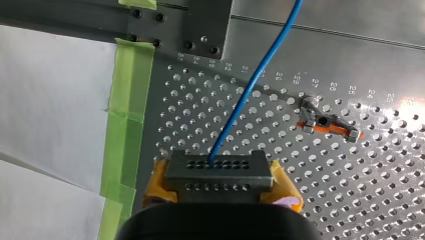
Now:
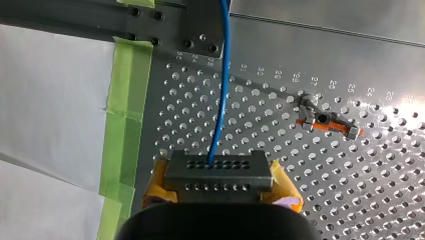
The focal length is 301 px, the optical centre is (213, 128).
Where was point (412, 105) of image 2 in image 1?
[412, 107]
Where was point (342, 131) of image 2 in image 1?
[342, 134]
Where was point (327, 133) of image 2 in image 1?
[327, 135]
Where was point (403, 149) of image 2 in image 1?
[403, 151]
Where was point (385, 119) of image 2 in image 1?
[385, 121]
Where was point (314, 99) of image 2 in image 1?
[314, 101]
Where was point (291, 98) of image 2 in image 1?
[291, 100]
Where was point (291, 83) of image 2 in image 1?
[292, 85]
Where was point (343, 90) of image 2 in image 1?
[344, 92]
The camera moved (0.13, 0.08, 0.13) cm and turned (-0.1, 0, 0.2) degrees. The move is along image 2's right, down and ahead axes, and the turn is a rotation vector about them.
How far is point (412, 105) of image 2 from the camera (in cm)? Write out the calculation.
Same point in image 1: (412, 107)
Lens distortion: small
Without the rotation = (412, 107) rotated by (0.1, 0, -0.2) degrees = (412, 106)
Parallax in y = 106 - 105 = 1 px, too small to triangulate
Depth by eye: about 32.2 cm
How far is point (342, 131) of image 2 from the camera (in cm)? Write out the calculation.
Same point in image 1: (342, 134)
Lens distortion: small
Without the rotation = (342, 134) rotated by (0.1, 0, -0.2) degrees = (342, 133)
Parallax in y = 133 - 131 = 2 px, too small to triangulate
Depth by eye: about 18.8 cm
